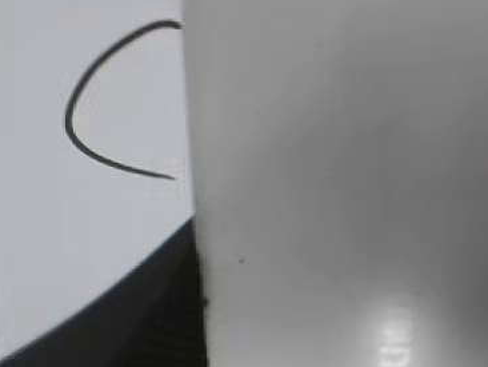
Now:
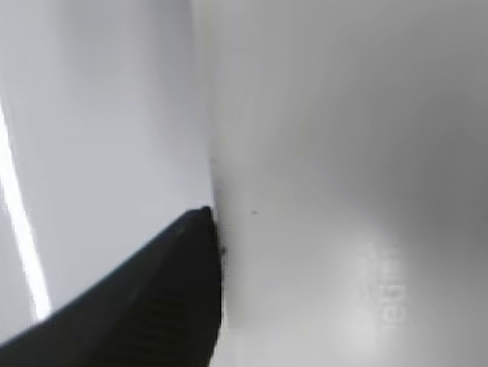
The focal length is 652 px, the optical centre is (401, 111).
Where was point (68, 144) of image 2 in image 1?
out of view
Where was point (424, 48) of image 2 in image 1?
out of view
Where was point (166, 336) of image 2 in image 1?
on the gripper
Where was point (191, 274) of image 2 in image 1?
on the gripper
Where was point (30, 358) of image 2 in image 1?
on the gripper
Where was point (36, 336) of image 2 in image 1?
on the gripper
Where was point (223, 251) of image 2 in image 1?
on the gripper
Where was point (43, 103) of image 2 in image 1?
out of view
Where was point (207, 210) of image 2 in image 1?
on the gripper
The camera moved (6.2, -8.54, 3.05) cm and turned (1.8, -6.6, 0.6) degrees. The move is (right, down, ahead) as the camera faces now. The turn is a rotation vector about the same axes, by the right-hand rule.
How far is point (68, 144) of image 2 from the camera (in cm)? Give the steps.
Match in image 1: out of view, so can't triangulate
Estimated depth: about 14.6 cm
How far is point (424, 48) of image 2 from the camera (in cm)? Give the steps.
Match in image 1: out of view, so can't triangulate
Estimated depth: about 10.1 cm
